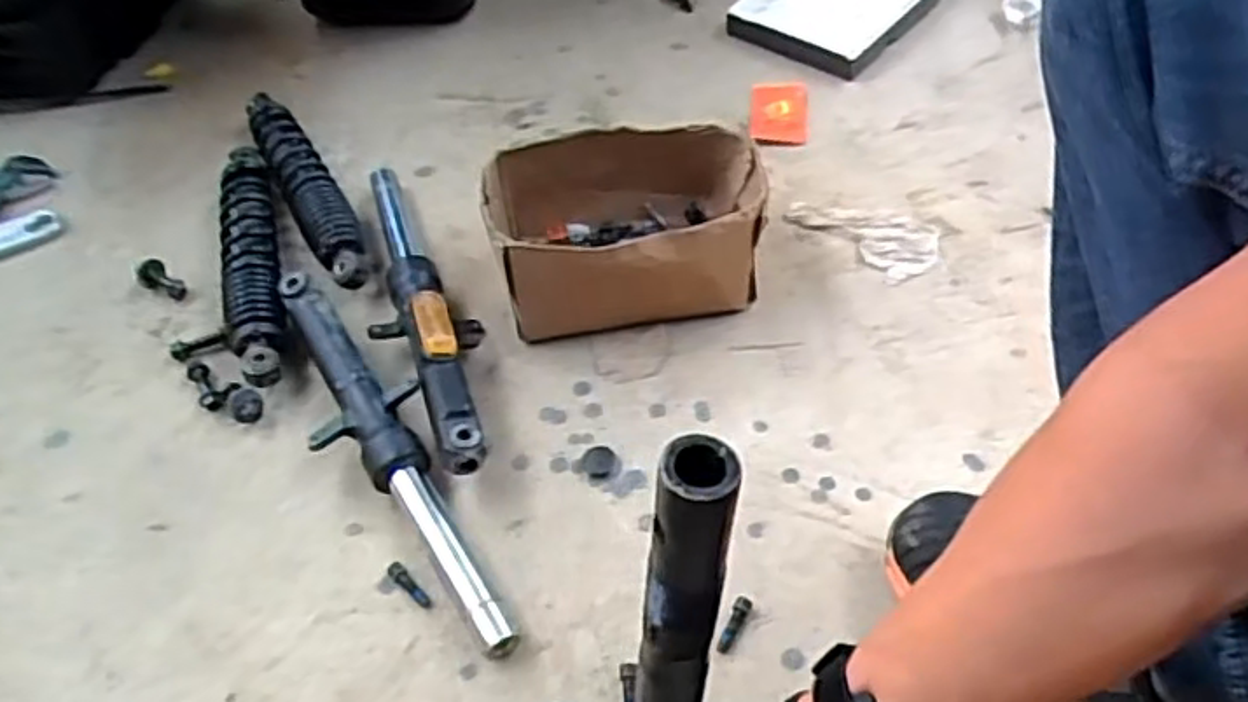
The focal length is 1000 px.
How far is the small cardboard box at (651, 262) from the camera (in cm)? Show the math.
Edges: (481, 209), (767, 209)
True size ≈ 23.1 cm
Size in the image = 767 - 481 = 286 px
Distance = focal length · true size / size in the image = 1000 · 23.1 / 286 = 80.8 cm
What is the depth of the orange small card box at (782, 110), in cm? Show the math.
Edges: (778, 83), (778, 144)
True size ≈ 5.9 cm
Size in the image = 144 - 83 = 61 px
Distance = focal length · true size / size in the image = 1000 · 5.9 / 61 = 96.7 cm
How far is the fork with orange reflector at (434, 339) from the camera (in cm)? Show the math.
Edges: (381, 168), (471, 473)
True size ≈ 25.3 cm
Size in the image = √((471 - 381)² + (473 - 168)²) = 318 px
Distance = focal length · true size / size in the image = 1000 · 25.3 / 318 = 79.6 cm
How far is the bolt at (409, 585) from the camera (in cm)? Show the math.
Edges: (389, 565), (432, 606)
True size ≈ 3.9 cm
Size in the image = √((432 - 389)² + (606 - 565)²) = 59 px
Distance = focal length · true size / size in the image = 1000 · 3.9 / 59 = 66.1 cm
